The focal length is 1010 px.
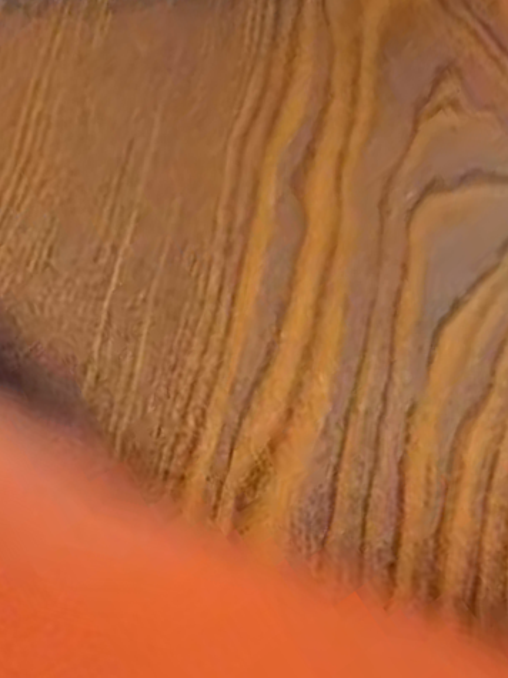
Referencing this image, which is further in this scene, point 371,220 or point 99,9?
point 99,9

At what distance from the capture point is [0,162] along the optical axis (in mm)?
315

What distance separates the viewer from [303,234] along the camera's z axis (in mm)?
306

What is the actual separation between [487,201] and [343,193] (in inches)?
1.73

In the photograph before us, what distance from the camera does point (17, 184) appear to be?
0.309m

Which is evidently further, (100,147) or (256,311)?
(100,147)

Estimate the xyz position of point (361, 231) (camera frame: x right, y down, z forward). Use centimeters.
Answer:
(3.2, -3.1, 30.9)

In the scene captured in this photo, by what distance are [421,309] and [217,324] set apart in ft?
0.188

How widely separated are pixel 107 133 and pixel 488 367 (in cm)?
14.2

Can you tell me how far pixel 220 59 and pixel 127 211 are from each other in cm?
8.6

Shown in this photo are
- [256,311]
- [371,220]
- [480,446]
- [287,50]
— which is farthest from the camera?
[287,50]

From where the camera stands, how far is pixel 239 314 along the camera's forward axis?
28.2 cm

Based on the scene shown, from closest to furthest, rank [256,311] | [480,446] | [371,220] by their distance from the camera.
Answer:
[480,446] → [256,311] → [371,220]

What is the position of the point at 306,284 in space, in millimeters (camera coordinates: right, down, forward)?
(14, -15, 291)

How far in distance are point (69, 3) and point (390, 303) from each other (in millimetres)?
176

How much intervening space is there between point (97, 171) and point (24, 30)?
0.081m

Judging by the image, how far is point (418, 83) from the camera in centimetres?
36.0

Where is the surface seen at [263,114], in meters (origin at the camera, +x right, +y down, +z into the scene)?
(0.003, -0.073, 0.344)

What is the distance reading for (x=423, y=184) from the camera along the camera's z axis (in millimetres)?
326

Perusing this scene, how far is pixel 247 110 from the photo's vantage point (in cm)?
34.4

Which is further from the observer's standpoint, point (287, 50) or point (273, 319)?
point (287, 50)

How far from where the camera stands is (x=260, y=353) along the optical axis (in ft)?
0.891

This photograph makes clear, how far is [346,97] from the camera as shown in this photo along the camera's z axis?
0.355 metres
